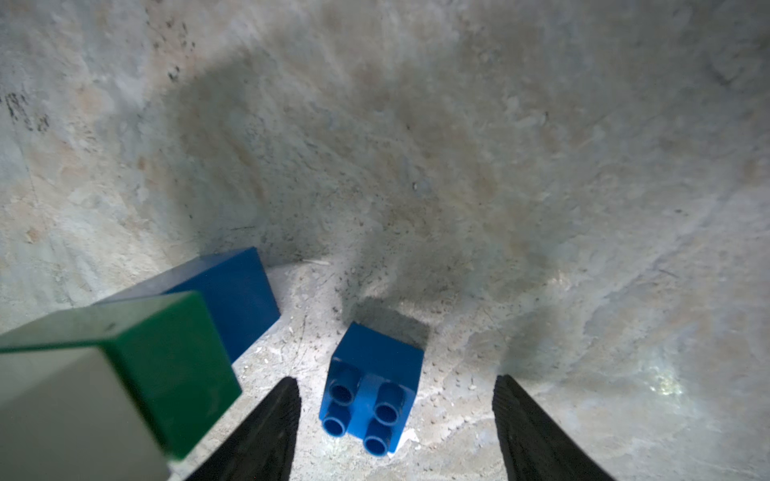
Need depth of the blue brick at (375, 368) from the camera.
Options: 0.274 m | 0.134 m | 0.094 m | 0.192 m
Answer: 0.094 m
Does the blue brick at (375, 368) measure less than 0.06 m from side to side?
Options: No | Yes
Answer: Yes
